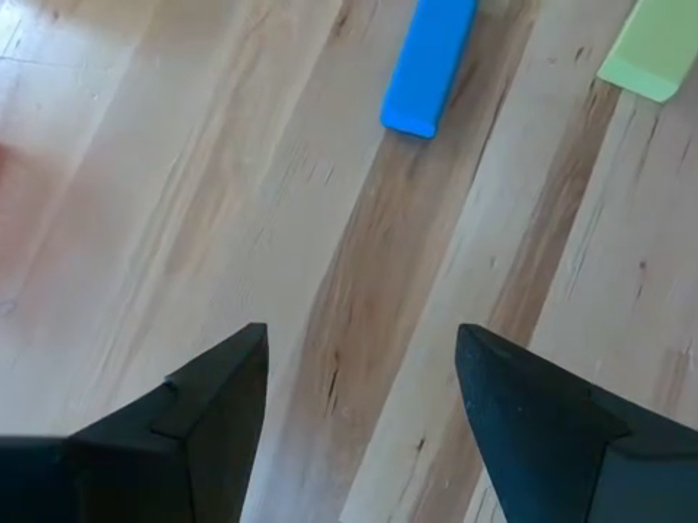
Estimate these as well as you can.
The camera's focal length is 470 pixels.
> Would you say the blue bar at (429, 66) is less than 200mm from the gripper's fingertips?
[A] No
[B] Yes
B
